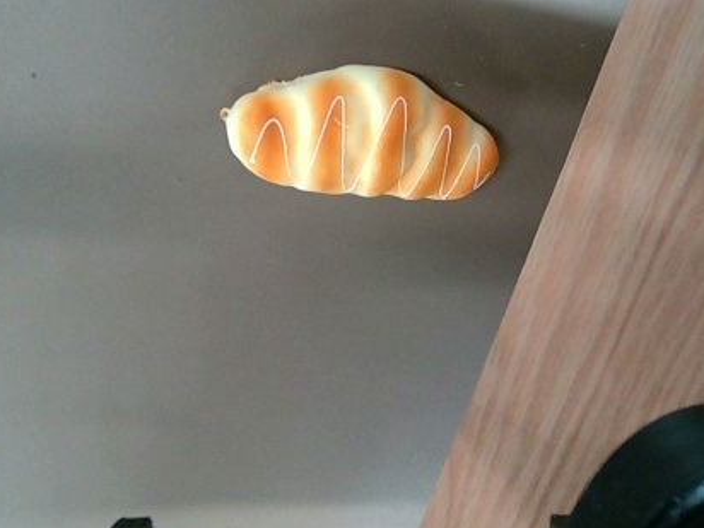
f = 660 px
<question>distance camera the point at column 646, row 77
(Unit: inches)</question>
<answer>around 5.8 in</answer>
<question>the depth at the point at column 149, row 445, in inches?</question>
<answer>around 15.9 in</answer>
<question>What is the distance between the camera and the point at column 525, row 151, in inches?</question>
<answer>around 14.2 in</answer>
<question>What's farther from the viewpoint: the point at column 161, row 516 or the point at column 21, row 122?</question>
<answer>the point at column 161, row 516</answer>
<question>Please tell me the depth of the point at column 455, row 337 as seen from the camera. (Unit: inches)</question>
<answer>around 16.2 in</answer>
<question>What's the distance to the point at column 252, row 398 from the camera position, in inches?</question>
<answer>around 15.9 in</answer>
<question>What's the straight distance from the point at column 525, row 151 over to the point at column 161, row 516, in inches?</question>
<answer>around 12.7 in</answer>
